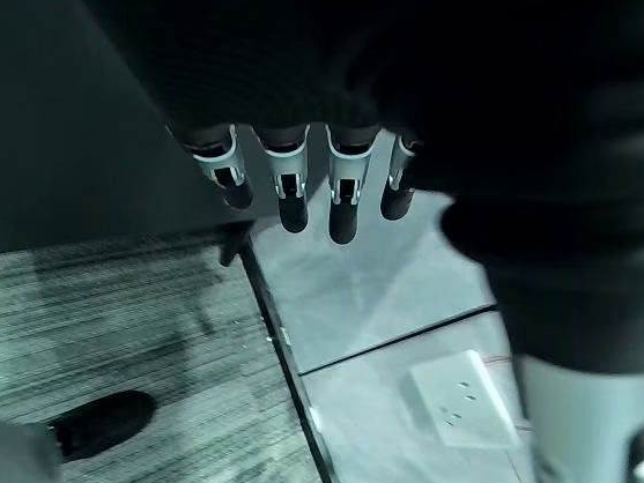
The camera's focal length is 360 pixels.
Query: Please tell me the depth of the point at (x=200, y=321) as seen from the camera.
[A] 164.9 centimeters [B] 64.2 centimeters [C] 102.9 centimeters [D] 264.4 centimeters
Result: [B] 64.2 centimeters
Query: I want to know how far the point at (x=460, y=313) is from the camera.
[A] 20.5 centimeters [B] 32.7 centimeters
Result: [B] 32.7 centimeters
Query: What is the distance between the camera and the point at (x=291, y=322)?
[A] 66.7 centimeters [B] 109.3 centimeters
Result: [A] 66.7 centimeters
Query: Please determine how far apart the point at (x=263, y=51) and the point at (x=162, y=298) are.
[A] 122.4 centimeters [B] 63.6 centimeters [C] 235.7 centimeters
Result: [B] 63.6 centimeters
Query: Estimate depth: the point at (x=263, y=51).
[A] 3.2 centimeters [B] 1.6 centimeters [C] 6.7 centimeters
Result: [C] 6.7 centimeters
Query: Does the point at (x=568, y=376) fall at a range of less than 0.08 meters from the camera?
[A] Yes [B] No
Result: [B] No
